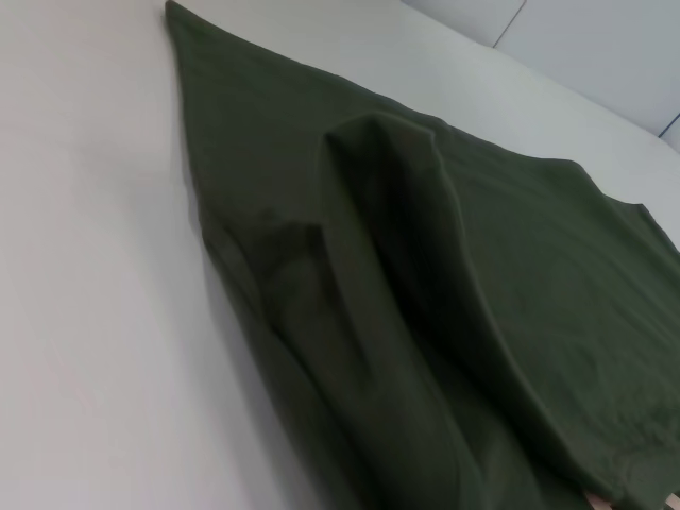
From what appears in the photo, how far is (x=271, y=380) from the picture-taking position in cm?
24.1

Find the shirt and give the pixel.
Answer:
(425, 276)

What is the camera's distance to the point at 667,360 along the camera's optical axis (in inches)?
17.43

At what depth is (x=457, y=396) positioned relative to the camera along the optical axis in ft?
0.937

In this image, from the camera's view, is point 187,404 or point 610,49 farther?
point 610,49

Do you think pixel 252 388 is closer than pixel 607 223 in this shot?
Yes

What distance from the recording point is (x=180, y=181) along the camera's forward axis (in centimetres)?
31.4

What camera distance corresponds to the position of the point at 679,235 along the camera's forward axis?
2.350ft

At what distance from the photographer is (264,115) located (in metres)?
0.407

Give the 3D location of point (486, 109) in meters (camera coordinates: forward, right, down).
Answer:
(0.688, 0.162, -0.158)

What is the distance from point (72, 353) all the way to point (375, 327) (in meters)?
0.122

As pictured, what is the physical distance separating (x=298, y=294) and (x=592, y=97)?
2.993ft

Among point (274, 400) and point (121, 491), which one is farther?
point (274, 400)

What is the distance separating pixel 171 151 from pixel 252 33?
0.212 meters

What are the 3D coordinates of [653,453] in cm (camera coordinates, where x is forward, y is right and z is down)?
(34.7, 17.0, 10.3)

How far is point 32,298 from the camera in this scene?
0.221 m

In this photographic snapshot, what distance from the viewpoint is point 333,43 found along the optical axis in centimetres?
58.8

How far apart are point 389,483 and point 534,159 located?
0.468 meters
